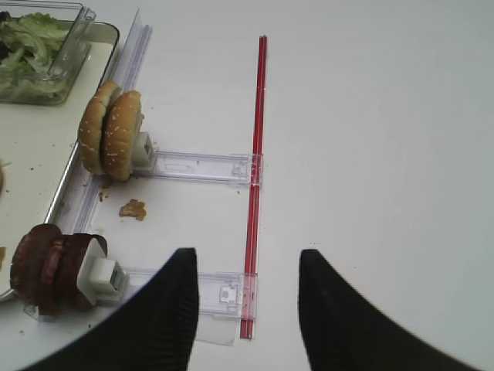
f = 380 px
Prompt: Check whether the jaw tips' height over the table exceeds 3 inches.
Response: Yep

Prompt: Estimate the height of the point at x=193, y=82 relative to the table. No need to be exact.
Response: 0 inches

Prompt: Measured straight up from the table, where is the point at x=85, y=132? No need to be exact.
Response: 3 inches

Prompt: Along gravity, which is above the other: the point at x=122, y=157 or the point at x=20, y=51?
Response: The point at x=122, y=157

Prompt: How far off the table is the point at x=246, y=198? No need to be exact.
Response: 0 inches

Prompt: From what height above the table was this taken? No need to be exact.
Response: 13 inches

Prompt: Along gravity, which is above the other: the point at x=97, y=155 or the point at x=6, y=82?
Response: The point at x=97, y=155

